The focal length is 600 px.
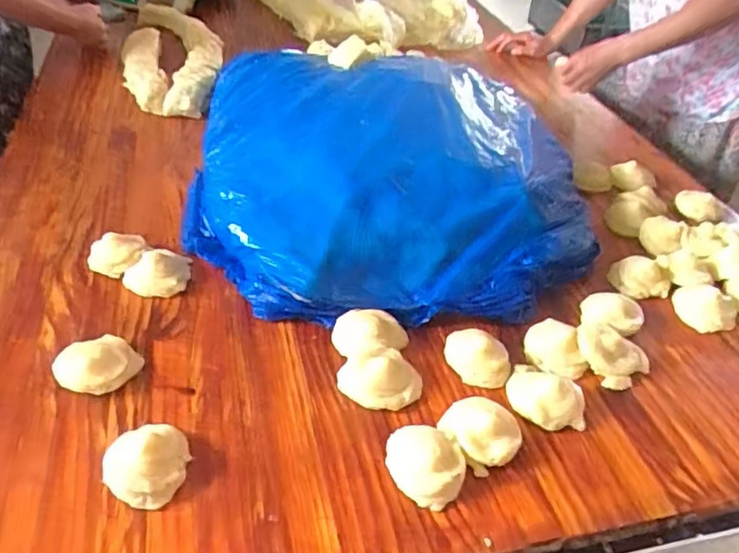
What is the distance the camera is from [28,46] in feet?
4.202

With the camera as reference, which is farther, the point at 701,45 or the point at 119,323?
the point at 701,45

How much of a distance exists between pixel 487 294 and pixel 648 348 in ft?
0.715

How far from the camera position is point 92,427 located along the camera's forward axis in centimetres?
61.8

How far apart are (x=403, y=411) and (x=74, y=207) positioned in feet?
1.871

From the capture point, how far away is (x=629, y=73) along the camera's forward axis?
1424 mm

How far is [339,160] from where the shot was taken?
2.744 feet

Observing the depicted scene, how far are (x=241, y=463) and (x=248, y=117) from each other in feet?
2.008

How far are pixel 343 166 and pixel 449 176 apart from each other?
152 mm

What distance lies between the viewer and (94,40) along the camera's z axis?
52.58 inches

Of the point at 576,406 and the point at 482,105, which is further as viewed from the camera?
the point at 482,105

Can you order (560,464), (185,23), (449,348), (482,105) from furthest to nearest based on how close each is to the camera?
1. (185,23)
2. (482,105)
3. (449,348)
4. (560,464)

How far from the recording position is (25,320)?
2.396ft

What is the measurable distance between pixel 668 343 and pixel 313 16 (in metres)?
1.288

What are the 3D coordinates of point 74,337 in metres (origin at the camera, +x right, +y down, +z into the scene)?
(-0.348, 0.072, 0.707)

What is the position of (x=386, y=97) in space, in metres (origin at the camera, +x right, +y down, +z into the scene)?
(0.029, -0.305, 1.017)

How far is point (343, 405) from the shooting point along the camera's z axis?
0.673 metres

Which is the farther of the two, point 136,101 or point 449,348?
point 136,101

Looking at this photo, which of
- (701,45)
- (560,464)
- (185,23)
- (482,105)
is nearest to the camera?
(560,464)

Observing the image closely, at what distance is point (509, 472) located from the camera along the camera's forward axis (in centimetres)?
61.5

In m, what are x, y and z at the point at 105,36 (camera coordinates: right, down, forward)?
(-0.590, -0.537, 1.335)

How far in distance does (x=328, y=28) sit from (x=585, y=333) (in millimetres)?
1275

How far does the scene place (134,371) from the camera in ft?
2.210
